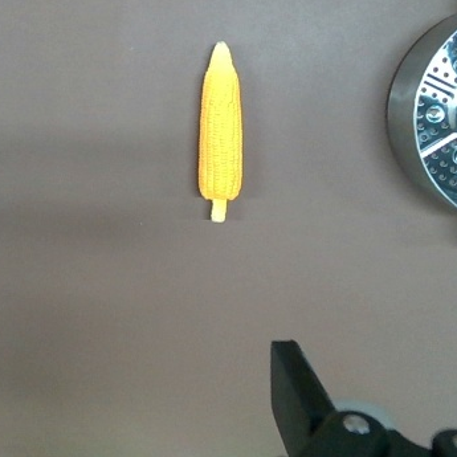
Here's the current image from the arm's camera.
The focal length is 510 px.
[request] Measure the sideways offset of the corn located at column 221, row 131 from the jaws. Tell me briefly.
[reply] I'd say 9.0 centimetres right.
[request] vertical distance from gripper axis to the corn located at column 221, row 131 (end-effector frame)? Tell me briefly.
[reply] 4.7 centimetres up in the tool frame.
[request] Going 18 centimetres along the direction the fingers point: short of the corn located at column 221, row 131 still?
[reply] yes
